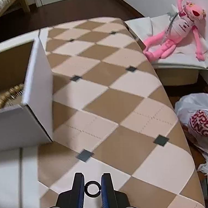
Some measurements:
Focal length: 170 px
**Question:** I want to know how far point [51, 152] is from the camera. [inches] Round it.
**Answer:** Roughly 7 in.

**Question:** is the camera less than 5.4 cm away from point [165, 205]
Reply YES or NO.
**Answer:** NO.

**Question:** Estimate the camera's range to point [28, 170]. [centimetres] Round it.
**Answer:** Roughly 16 cm.

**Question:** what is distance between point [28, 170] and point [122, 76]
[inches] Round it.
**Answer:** Roughly 7 in.

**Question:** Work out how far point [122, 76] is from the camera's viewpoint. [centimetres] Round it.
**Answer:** Roughly 24 cm.

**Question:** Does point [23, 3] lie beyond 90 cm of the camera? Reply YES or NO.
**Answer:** YES.

